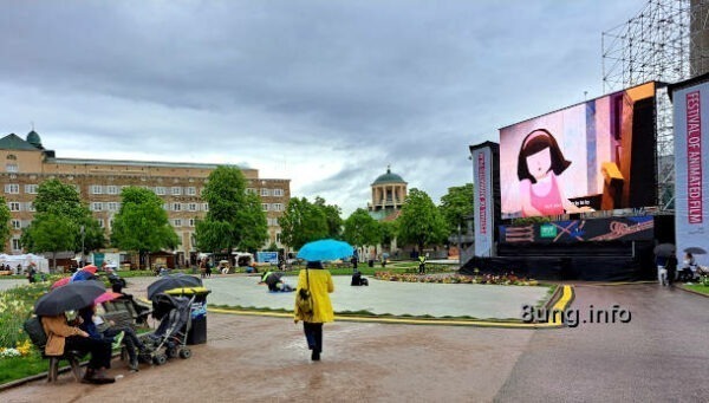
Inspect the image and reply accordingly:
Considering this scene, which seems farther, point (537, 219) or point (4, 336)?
point (537, 219)

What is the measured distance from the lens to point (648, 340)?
1070 centimetres

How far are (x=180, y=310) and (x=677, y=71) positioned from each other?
44.8 meters

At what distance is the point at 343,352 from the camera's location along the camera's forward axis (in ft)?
33.7

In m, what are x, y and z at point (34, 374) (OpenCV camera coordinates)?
(-5.22, 2.82, 8.88)

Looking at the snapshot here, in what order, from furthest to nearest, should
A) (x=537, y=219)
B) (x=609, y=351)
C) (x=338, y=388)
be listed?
(x=537, y=219), (x=609, y=351), (x=338, y=388)

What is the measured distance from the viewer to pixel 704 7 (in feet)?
135

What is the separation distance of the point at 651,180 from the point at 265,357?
26243 mm

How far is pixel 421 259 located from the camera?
4044cm

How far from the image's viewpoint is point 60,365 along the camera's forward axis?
9422 mm

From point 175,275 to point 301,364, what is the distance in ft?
13.2

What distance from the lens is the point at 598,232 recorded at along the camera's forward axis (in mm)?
31125

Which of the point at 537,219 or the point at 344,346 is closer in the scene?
the point at 344,346

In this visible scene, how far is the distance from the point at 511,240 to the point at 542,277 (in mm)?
6144

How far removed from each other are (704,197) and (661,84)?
7088mm

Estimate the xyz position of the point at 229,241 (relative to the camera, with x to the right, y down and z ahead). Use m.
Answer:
(-15.42, 4.97, 67.19)

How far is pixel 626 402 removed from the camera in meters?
6.75

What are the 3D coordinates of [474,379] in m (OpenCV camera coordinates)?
(1.78, 2.64, 8.05)

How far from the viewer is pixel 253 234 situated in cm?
6931

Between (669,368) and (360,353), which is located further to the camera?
(360,353)

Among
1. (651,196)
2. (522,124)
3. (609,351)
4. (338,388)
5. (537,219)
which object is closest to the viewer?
(338,388)

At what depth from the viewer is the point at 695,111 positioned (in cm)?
2680

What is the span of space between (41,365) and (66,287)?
2106 mm
